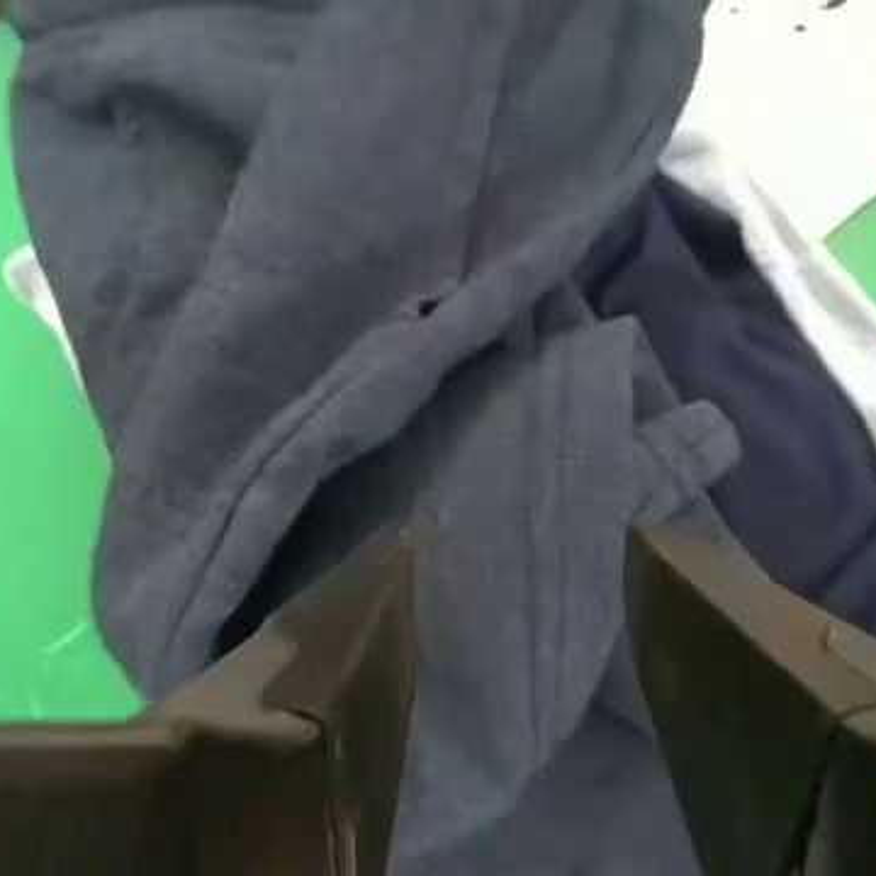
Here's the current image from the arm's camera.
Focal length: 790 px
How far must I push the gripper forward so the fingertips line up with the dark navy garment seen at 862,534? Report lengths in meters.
About 0.077 meters.
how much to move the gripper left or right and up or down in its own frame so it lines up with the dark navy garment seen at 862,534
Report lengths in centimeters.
It's 9.3 centimeters to the right and 3.3 centimeters down in the gripper's frame.
